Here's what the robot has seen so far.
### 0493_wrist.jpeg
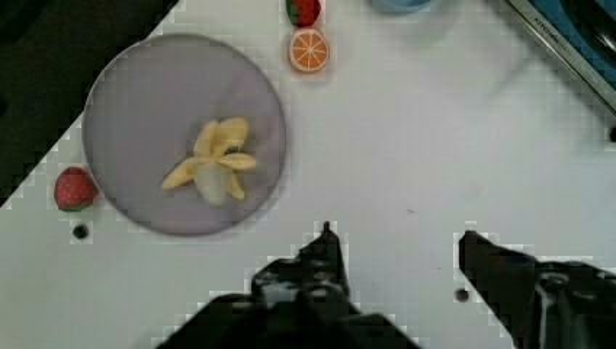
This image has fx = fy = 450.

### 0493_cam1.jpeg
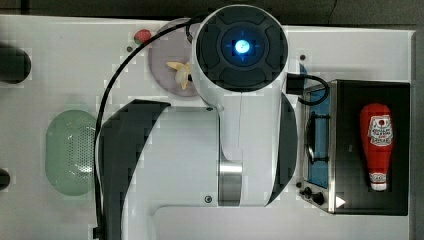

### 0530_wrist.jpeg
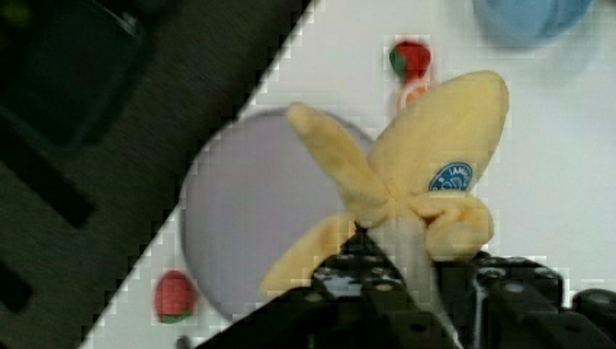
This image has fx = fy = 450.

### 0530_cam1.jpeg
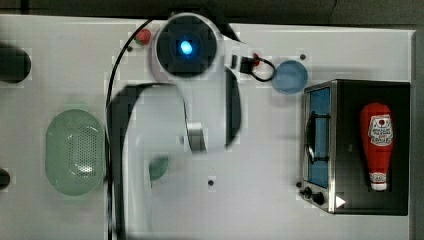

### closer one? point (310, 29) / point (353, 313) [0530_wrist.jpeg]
point (353, 313)

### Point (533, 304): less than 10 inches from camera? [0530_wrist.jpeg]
yes

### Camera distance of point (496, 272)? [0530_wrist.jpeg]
5.1 inches

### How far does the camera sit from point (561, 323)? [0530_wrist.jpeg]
3.6 inches

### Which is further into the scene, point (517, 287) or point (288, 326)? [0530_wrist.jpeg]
point (517, 287)

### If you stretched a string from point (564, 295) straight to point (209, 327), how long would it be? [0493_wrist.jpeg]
3.5 inches

